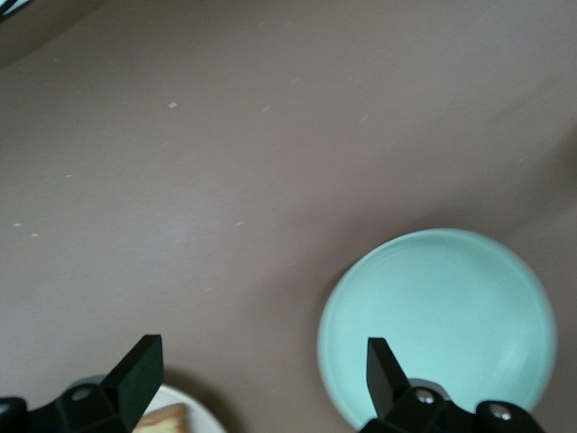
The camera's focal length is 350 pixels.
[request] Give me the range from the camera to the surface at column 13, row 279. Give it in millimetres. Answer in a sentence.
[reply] Relative to the camera, the surface at column 13, row 279 sits at a depth of 333 millimetres.
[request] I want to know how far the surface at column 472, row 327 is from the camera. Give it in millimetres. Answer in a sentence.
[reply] The range from the camera to the surface at column 472, row 327 is 320 millimetres.
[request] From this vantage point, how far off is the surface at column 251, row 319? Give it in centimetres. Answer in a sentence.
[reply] The camera sees the surface at column 251, row 319 at a depth of 33 centimetres.
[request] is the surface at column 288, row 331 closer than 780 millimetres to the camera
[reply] Yes.
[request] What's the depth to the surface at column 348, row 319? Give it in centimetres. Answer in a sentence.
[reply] The surface at column 348, row 319 appears at a camera distance of 32 centimetres.
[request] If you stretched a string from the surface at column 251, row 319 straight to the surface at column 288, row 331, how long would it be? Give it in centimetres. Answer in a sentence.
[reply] The direct distance between the surface at column 251, row 319 and the surface at column 288, row 331 works out to 4 centimetres.
